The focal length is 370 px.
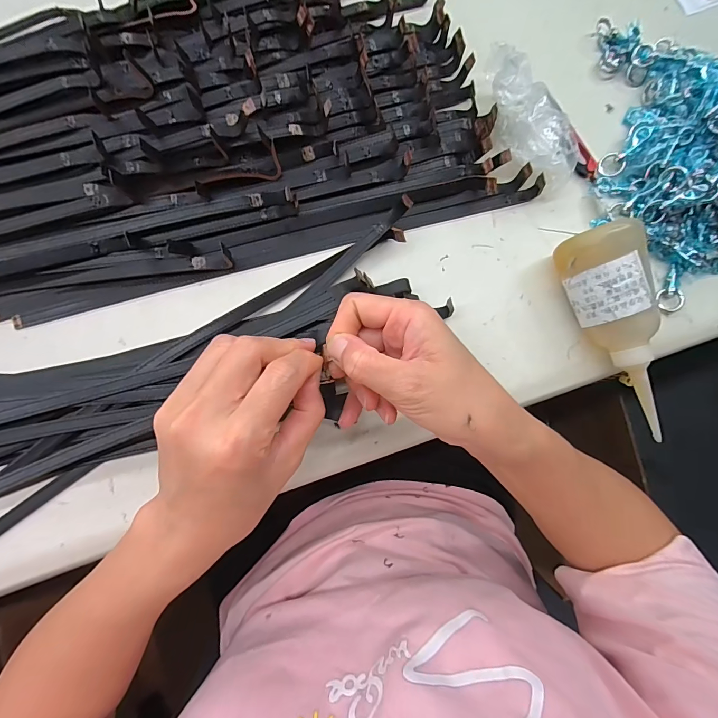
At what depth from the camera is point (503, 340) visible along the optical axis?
0.337m

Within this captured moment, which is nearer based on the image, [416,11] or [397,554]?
[397,554]

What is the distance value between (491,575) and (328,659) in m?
0.183

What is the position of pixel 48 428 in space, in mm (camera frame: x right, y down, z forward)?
(-237, 53, 283)

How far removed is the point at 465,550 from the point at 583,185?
0.381 metres

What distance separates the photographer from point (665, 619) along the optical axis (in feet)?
0.745

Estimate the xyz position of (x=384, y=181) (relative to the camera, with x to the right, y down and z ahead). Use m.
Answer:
(0.023, -0.166, 0.346)

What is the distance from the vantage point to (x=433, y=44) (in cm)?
37.7

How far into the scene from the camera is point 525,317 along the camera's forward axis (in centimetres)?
34.1

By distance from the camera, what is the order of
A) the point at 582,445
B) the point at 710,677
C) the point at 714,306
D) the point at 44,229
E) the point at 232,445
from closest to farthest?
the point at 232,445
the point at 710,677
the point at 44,229
the point at 714,306
the point at 582,445

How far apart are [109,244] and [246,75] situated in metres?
0.200

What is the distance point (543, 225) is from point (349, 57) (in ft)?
0.822

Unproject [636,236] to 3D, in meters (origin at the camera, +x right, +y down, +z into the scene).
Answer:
(0.219, -0.097, 0.292)

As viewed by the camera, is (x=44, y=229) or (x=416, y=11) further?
(x=416, y=11)

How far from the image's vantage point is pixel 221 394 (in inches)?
7.09

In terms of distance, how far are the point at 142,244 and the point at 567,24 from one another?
1.635 ft

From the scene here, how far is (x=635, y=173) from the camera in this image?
0.363 m

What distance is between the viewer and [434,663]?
221 mm

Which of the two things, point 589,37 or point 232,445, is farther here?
point 589,37

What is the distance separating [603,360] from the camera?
33.2 cm

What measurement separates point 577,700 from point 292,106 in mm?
476

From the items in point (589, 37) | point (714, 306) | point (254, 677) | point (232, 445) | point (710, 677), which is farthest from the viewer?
point (589, 37)

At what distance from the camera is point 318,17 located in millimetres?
366
